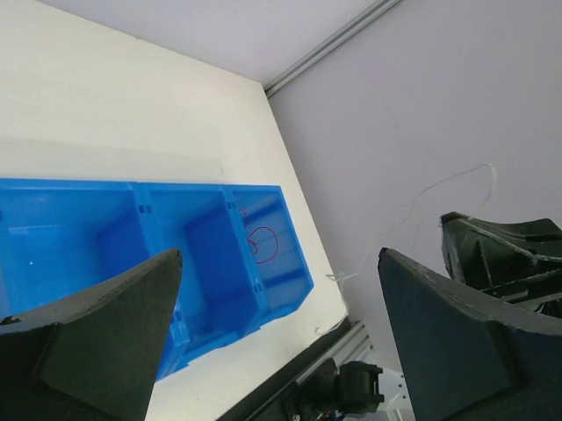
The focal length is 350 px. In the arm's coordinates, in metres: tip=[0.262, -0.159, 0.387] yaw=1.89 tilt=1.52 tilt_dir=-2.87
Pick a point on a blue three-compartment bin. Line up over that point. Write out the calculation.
Blue three-compartment bin: at (73, 234)
Going straight down, the gripper lands at: (2, 369)
Offset right in the picture: about 0.010 m
Offset up in the picture: about 0.164 m
Picture right, in the arm's axes = (cos(yaw), sin(yaw)) = (cos(1.89), sin(1.89)) = (-0.314, 0.949)
Picture up, in the arm's axes = (-sin(yaw), cos(yaw)) = (-0.949, -0.314)
Move = offset right * picture right + offset up * picture up = 0.010 * (-0.314, 0.949) + 0.164 * (-0.949, -0.314) = (-0.159, -0.042) m
New position = tip + move = (0.262, -0.159) + (-0.159, -0.042) = (0.103, -0.201) m
Distance to move = sqrt((-0.159)^2 + (-0.042)^2) = 0.164 m
Lined up already (within 0.02 m)? 0.164 >= 0.02, so no
